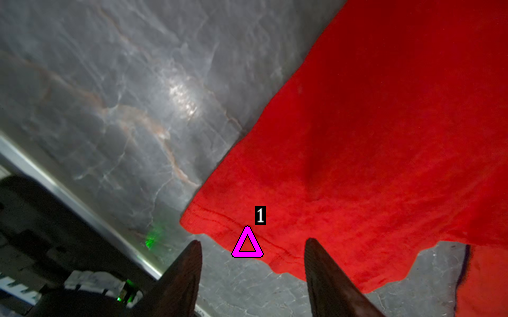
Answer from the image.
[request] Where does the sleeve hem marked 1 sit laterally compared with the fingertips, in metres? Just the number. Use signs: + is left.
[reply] 0.004
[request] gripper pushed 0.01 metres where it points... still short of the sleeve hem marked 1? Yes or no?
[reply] Yes
